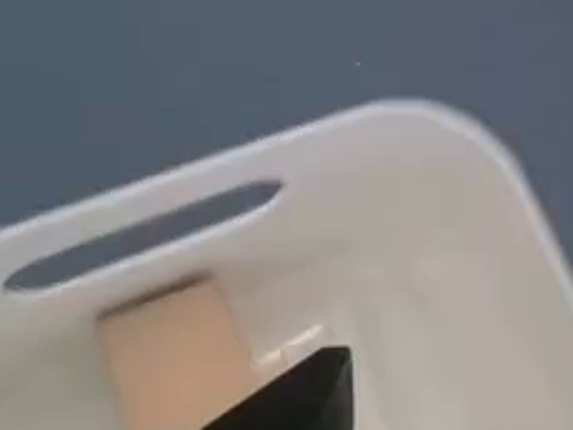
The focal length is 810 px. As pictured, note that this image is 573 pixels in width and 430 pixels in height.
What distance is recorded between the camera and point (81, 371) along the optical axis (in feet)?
0.71

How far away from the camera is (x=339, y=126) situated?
15.6 cm

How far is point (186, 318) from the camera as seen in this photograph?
19.1 cm

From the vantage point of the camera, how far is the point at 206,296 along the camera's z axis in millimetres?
192

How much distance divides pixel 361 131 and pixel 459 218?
3.7 cm

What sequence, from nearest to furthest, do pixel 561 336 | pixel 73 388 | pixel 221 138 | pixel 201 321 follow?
pixel 561 336, pixel 201 321, pixel 73 388, pixel 221 138

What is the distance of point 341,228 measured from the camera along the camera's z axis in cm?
20.7

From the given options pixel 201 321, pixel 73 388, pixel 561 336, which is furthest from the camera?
pixel 73 388

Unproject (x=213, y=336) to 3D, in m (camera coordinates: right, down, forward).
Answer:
(-0.016, 0.028, 0.189)

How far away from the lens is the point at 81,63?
0.813 ft

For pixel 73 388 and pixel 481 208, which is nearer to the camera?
pixel 481 208

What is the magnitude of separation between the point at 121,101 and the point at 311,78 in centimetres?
5.5

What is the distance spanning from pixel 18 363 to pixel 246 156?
8.6 centimetres

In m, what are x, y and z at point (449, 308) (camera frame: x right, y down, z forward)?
(0.045, 0.026, 0.217)

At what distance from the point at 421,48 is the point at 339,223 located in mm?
81

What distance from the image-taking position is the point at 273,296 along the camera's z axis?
22.5 centimetres

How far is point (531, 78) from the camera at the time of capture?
0.831 ft

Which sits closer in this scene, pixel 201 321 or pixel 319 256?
pixel 201 321

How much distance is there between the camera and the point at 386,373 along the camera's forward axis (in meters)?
0.22

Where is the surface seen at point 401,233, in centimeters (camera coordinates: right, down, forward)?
(3.0, 0.5, 20.8)

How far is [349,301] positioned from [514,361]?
0.05 metres

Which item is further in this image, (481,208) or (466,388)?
(466,388)

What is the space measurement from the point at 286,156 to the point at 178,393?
0.06 meters
